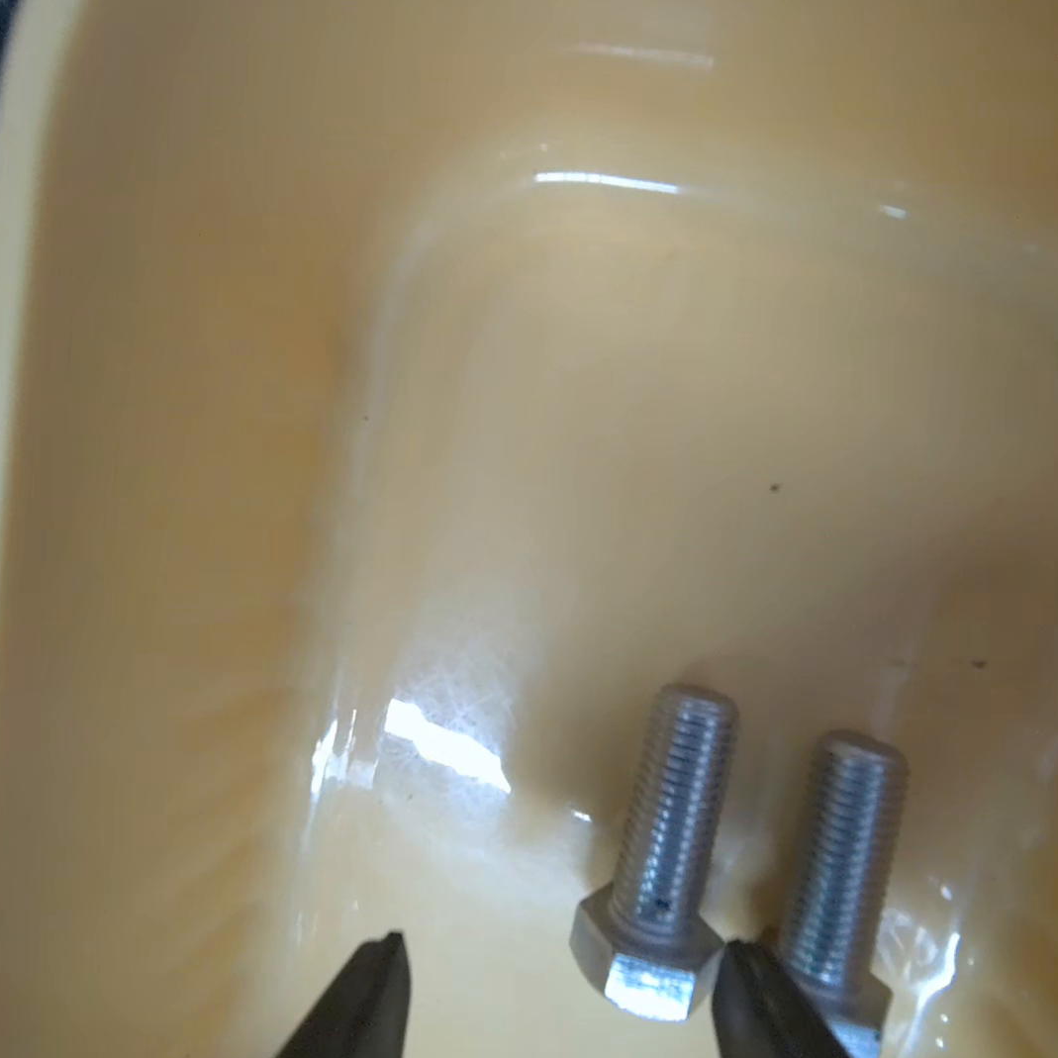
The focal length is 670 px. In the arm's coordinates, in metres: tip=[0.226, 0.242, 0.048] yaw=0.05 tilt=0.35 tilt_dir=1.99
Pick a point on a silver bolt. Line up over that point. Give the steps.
Silver bolt: at (648, 945)
Spot straight below the gripper: (585, 832)
Offset right in the image ≈ 0.013 m
Offset up in the image ≈ -0.010 m
Image right, in the arm's axes = (cos(yaw), sin(yaw)) = (cos(0.05), sin(0.05)) = (0.999, 0.050)
Image up, in the arm's axes = (-sin(yaw), cos(yaw)) = (-0.050, 0.999)
Move = offset right · image right + offset up · image up = 0.013 · (0.999, 0.050) + (-0.010) · (-0.050, 0.999) = (0.013, -0.009) m
Target = tip + move = (0.226, 0.242) + (0.013, -0.009) = (0.239, 0.233) m
Length of the move = √(0.013² + (-0.009)²) = 0.016 m
Already lined up (within 0.02 m)? 0.016 < 0.02, so yes
